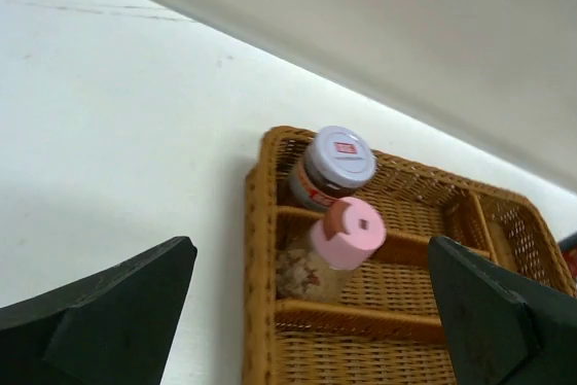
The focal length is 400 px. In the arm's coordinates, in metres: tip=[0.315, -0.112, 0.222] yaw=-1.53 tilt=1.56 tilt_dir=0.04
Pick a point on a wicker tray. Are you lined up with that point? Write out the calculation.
Wicker tray: pixel (355, 370)
Going straight down, the gripper lands at: (184, 382)
Offset right in the image ≈ 0.139 m
Offset up in the image ≈ 0.025 m
Image right, in the arm's axes = (cos(yaw), sin(yaw)) = (cos(-1.53), sin(-1.53)) = (0.041, -0.999)
Image up, in the arm's axes = (-sin(yaw), cos(yaw)) = (0.999, 0.041)
Move = offset right × image right + offset up × image up = 0.139 × (0.041, -0.999) + 0.025 × (0.999, 0.041) = (0.031, -0.138) m
Target = tip + move = (0.315, -0.112) + (0.031, -0.138) = (0.346, -0.250) m
Length of the move = √(0.031² + (-0.138)²) = 0.141 m
Lined up (within 0.02 m)? 0.141 ≥ 0.02, so no
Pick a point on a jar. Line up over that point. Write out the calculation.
Jar: pixel (319, 261)
Going straight down, the gripper lands at: (184, 382)
Offset right in the image ≈ 0.069 m
Offset up in the image ≈ 0.079 m
Image right, in the arm's axes = (cos(yaw), sin(yaw)) = (cos(-1.53), sin(-1.53)) = (0.041, -0.999)
Image up, in the arm's axes = (-sin(yaw), cos(yaw)) = (0.999, 0.041)
Move = offset right × image right + offset up × image up = 0.069 × (0.041, -0.999) + 0.079 × (0.999, 0.041) = (0.082, -0.066) m
Target = tip + move = (0.315, -0.112) + (0.082, -0.066) = (0.397, -0.178) m
Length of the move = √(0.082² + (-0.066)²) = 0.105 m
Lined up before moving (within 0.02 m)? 0.105 ≥ 0.02, so no
